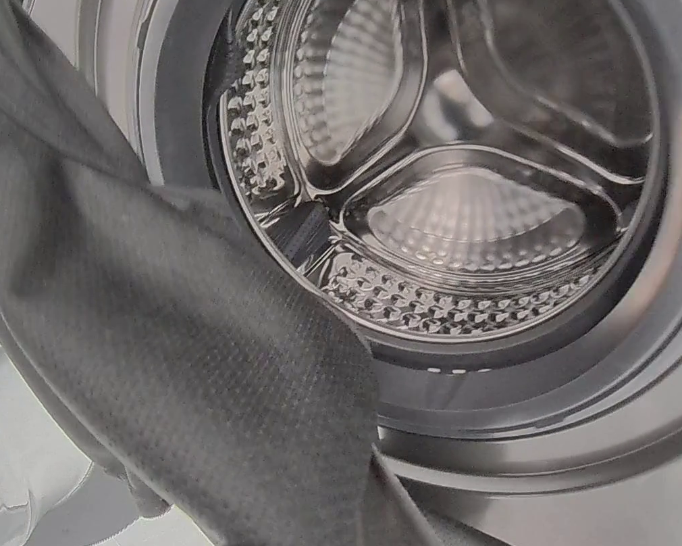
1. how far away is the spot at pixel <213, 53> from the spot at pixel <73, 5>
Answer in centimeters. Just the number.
11.2
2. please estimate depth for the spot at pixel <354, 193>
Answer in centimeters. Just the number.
49.3
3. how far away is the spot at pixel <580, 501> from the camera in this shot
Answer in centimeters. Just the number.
18.7
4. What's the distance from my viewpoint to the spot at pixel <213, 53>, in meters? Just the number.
0.196
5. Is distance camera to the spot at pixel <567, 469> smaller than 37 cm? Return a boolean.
True
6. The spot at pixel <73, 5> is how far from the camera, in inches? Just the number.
6.3
